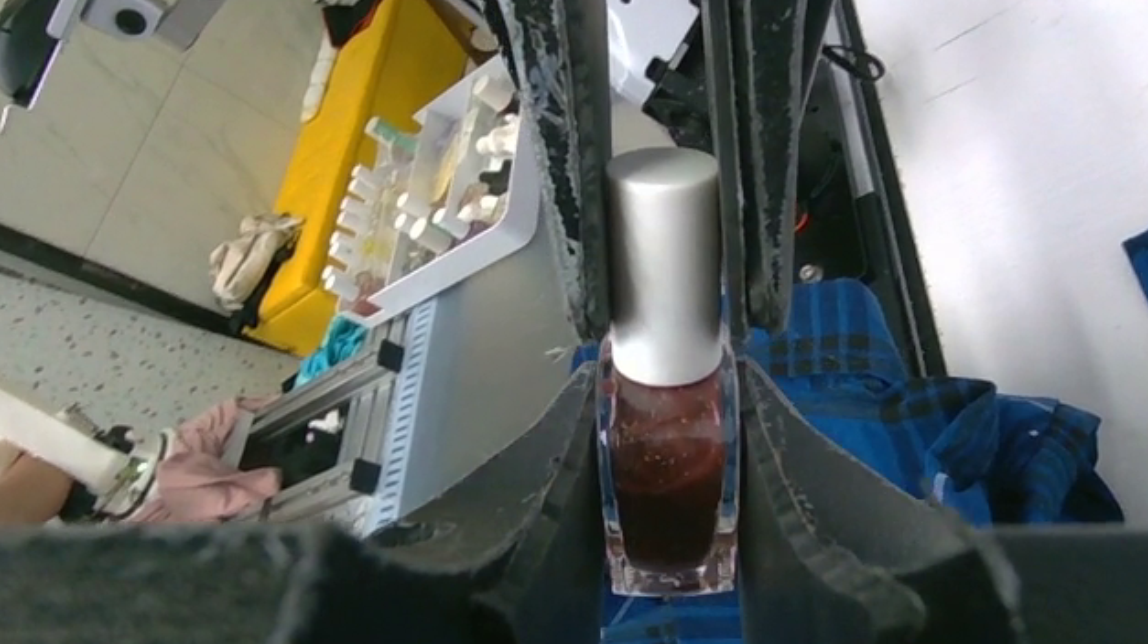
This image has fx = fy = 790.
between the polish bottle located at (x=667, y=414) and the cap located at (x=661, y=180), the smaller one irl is the cap.
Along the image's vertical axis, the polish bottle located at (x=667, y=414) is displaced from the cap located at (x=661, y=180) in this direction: down.
